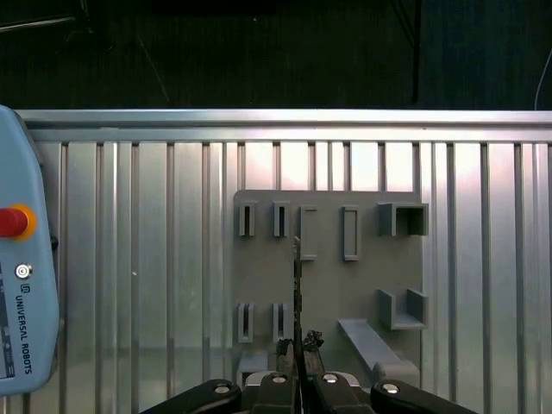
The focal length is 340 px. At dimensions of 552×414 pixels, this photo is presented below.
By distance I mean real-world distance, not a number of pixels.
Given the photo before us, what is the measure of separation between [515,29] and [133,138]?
146.6 centimetres

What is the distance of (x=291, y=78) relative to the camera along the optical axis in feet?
3.923

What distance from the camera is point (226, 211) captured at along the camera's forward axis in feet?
1.250

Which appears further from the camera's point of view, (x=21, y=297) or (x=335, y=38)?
(x=335, y=38)

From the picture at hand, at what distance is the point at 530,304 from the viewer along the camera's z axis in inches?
15.21

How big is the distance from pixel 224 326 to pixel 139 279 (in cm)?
10.8

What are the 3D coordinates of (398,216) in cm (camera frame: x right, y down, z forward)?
(13.7, 0.5, 37.9)

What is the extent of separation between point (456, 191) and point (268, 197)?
0.215 meters

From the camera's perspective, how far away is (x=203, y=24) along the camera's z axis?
3.920 feet

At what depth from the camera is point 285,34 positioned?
120.3cm

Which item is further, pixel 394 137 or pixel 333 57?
pixel 333 57

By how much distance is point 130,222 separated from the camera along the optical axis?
0.378 m

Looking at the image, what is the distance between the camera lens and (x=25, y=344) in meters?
0.339

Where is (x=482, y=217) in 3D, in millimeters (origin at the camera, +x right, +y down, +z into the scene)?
(238, 7, 388)

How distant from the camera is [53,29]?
46.15 inches

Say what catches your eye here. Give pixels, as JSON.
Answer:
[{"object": "ram", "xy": [296, 276]}]

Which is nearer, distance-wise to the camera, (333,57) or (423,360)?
(423,360)

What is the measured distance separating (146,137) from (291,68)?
93.9cm
